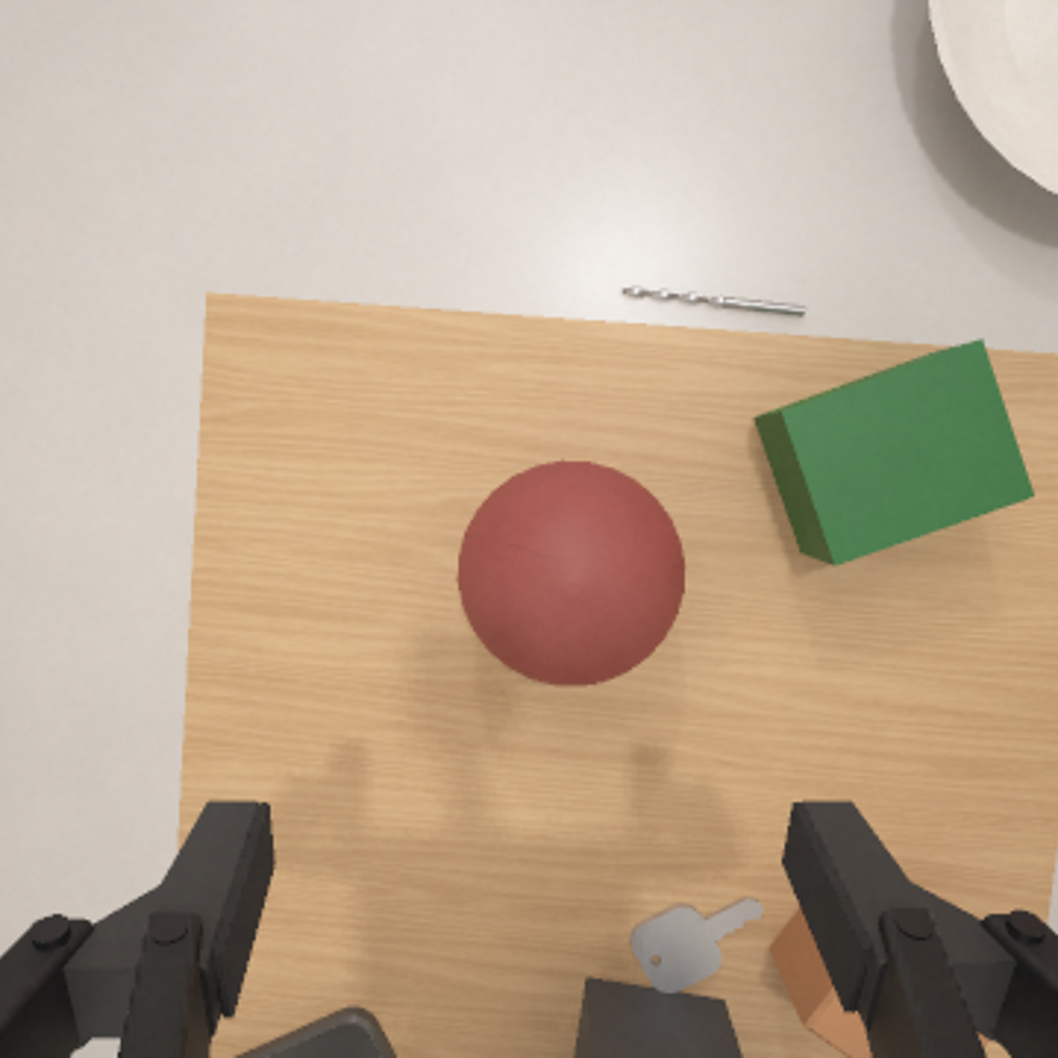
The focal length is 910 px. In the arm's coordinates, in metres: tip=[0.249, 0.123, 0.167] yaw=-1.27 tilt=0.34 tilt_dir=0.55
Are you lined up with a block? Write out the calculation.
Block: at (894, 454)
Spot straight below the gripper: (540, 675)
Gap right in the image: about 0.100 m
Gap up in the image: about 0.062 m
Image right, in the arm's axes = (cos(yaw), sin(yaw)) = (cos(-1.27), sin(-1.27)) = (0.296, -0.955)
Image up, in the arm's axes = (-sin(yaw), cos(yaw)) = (0.955, 0.296)
Move = gap right * image right + gap up * image up = 0.100 * (0.296, -0.955) + 0.062 * (0.955, 0.296) = (0.089, -0.077) m
New position = tip + move = (0.249, 0.123) + (0.089, -0.077) = (0.338, 0.046) m
Distance to move = sqrt(0.089^2 + (-0.077)^2) = 0.118 m
Lined up (within 0.02 m)? 0.118 >= 0.02, so no
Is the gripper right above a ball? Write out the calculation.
Ball: at (571, 574)
Spot straight below the gripper: (540, 675)
Gap right in the image: about 0.008 m
Gap up in the image: about 0.030 m
Image right, in the arm's axes = (cos(yaw), sin(yaw)) = (cos(-1.27), sin(-1.27)) = (0.296, -0.955)
Image up, in the arm's axes = (-sin(yaw), cos(yaw)) = (0.955, 0.296)
Move = gap right * image right + gap up * image up = 0.008 * (0.296, -0.955) + 0.030 * (0.955, 0.296) = (0.031, 0.001) m
New position = tip + move = (0.249, 0.123) + (0.031, 0.001) = (0.280, 0.124) m
Distance to move = sqrt(0.031^2 + 0.001^2) = 0.031 m
Lined up (within 0.02 m)? 0.031 >= 0.02, so no
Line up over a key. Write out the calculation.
Key: at (686, 941)
Spot straight below the gripper: (540, 675)
Gap right in the image: about 0.050 m
Gap up in the image: about -0.101 m
Image right, in the arm's axes = (cos(yaw), sin(yaw)) = (cos(-1.27), sin(-1.27)) = (0.296, -0.955)
Image up, in the arm's axes = (-sin(yaw), cos(yaw)) = (0.955, 0.296)
Move = gap right * image right + gap up * image up = 0.050 * (0.296, -0.955) + (-0.101) * (0.955, 0.296) = (-0.082, -0.078) m
New position = tip + move = (0.249, 0.123) + (-0.082, -0.078) = (0.167, 0.045) m
Distance to move = sqrt((-0.082)^2 + (-0.078)^2) = 0.113 m
Lined up already (within 0.02 m)? 0.113 >= 0.02, so no
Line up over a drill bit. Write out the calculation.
Drill bit: at (721, 301)
Spot straight below the gripper: (540, 675)
Gap right in the image: about 0.056 m
Gap up in the image: about 0.111 m
Image right, in the arm's axes = (cos(yaw), sin(yaw)) = (cos(-1.27), sin(-1.27)) = (0.296, -0.955)
Image up, in the arm's axes = (-sin(yaw), cos(yaw)) = (0.955, 0.296)
Move = gap right * image right + gap up * image up = 0.056 * (0.296, -0.955) + 0.111 * (0.955, 0.296) = (0.123, -0.021) m
New position = tip + move = (0.249, 0.123) + (0.123, -0.021) = (0.372, 0.102) m
Distance to move = sqrt(0.123^2 + (-0.021)^2) = 0.125 m
Lined up already (within 0.02 m)? 0.125 >= 0.02, so no
